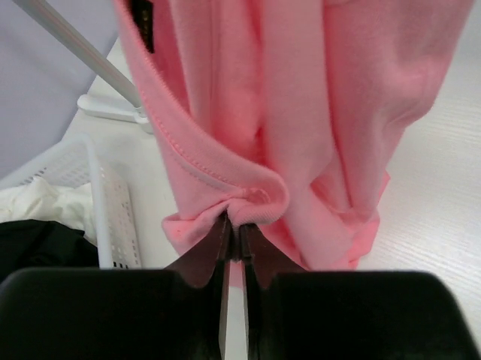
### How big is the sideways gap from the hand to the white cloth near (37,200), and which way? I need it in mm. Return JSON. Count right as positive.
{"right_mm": -268}

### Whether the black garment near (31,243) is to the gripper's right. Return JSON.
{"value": false}

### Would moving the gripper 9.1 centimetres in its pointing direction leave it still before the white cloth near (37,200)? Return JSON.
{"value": true}

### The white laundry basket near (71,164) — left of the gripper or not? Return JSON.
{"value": true}

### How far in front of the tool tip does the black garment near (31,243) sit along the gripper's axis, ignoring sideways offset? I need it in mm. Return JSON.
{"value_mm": 77}

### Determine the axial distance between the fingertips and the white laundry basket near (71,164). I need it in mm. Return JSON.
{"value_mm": 209}

